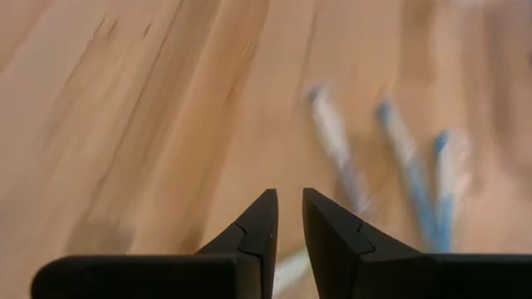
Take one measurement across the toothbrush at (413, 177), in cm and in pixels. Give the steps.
Real size ≈ 12.5 cm
Edges: (385, 100), (438, 241)
Size in pixels = √((438 - 385)² + (241 - 100)²) = 151 px
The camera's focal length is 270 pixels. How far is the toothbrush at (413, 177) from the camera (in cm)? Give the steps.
Depth = focal length · real size / size in pixels = 270 · 12.5 / 151 = 22.4 cm
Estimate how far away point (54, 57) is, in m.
0.21
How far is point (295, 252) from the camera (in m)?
0.19
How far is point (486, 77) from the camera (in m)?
0.28
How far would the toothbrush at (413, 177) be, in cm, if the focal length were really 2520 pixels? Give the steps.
Depth = focal length · real size / size in pixels = 2520 · 12.5 / 151 = 208.6 cm
